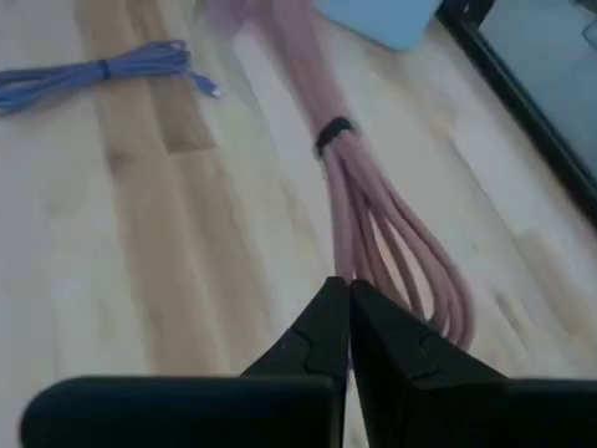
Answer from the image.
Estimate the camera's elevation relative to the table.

around 261 millimeters

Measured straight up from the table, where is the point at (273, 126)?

around 0 millimeters

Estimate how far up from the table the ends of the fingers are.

around 163 millimeters

